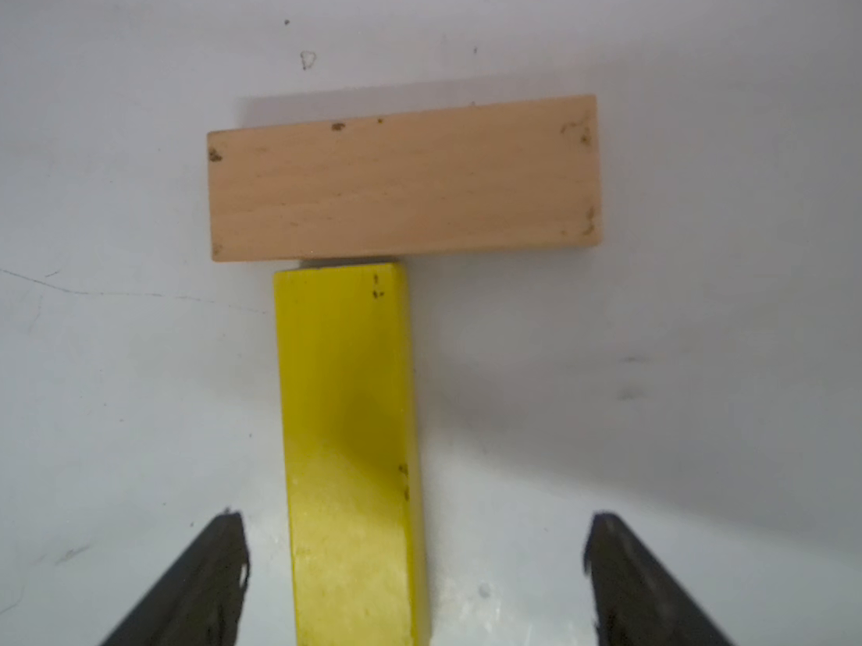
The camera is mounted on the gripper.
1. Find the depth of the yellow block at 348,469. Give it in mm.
Approx. 120 mm.
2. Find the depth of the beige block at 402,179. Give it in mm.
Approx. 116 mm.
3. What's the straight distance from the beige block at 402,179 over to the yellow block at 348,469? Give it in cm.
Approx. 6.3 cm.
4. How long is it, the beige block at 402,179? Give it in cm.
Approx. 8.8 cm.
